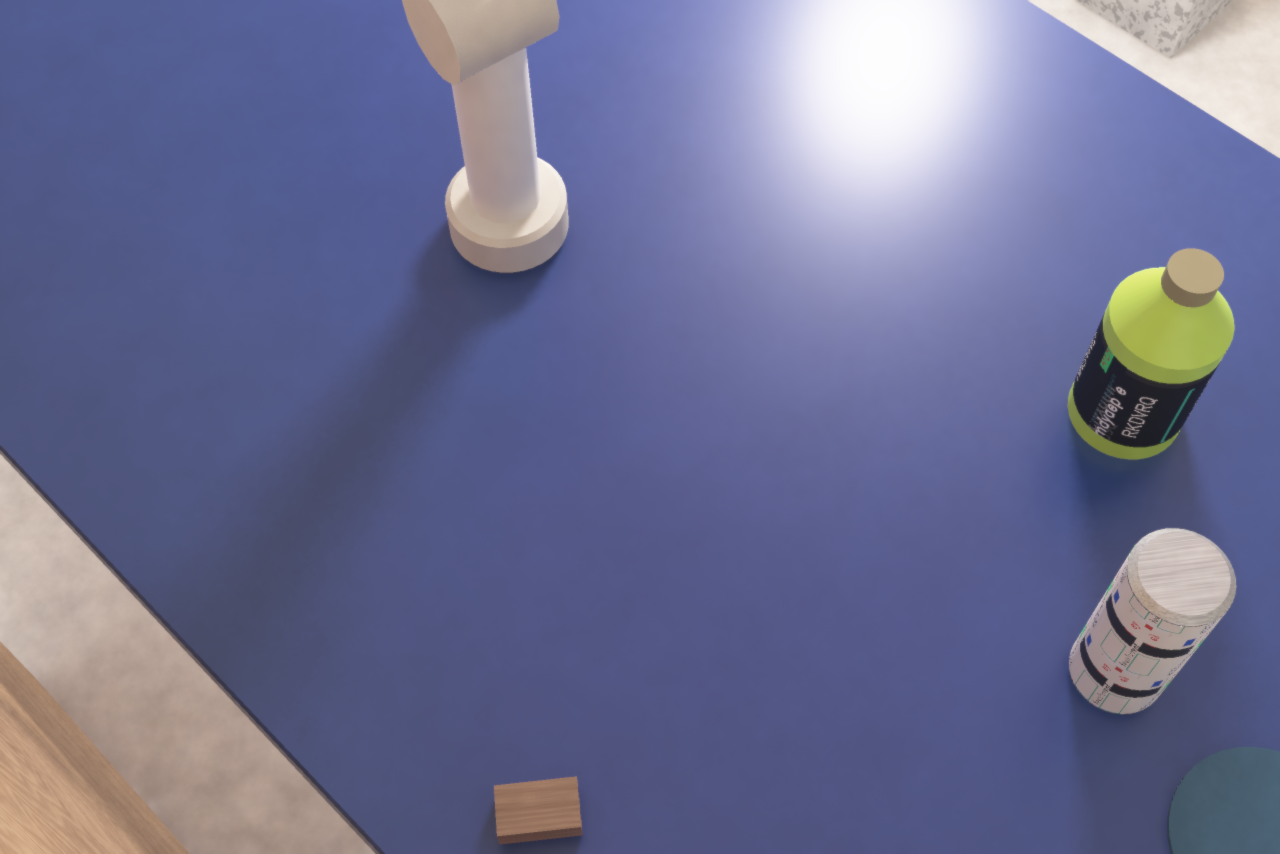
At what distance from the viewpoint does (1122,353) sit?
0.874 m

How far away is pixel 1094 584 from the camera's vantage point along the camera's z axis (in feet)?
2.978

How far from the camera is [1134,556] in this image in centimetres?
77.1

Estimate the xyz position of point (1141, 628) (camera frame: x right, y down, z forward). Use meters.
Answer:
(0.250, 0.101, 0.775)

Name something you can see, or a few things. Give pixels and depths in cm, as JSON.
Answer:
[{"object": "bottle", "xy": [1152, 356], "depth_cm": 86.1}, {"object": "can", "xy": [1151, 620], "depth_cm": 76.3}]

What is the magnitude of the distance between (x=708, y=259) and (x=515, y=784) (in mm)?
376

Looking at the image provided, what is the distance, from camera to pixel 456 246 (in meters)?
1.025

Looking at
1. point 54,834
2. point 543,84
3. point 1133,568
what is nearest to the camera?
point 54,834

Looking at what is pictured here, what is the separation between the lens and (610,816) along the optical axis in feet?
2.762

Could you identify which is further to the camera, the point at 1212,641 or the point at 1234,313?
the point at 1234,313

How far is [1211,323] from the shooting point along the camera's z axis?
0.853 m

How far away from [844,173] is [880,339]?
0.447 feet

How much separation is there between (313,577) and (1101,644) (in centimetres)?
44.7

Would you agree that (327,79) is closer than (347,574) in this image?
No

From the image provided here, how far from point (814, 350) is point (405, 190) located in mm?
301

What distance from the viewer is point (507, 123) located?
92.1cm

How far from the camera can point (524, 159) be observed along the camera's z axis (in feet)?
3.140

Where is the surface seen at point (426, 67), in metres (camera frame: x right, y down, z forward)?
(-0.153, -0.258, 1.114)
